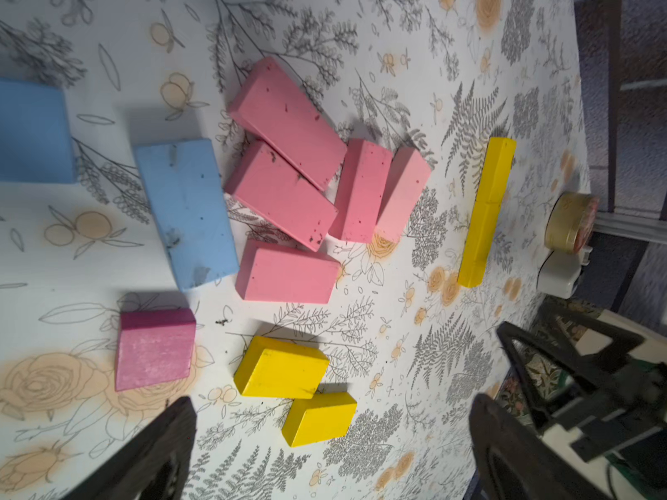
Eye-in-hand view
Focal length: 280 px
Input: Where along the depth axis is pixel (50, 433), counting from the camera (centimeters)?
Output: Approximately 12.4 centimeters
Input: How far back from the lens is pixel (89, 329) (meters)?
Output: Approximately 0.122 meters
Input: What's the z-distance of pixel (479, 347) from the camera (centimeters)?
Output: Approximately 44.0 centimeters
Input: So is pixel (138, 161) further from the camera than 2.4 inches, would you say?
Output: Yes
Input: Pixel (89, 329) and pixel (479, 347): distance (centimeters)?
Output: Approximately 47.3 centimeters
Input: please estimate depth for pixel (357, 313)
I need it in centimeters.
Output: Approximately 23.5 centimeters
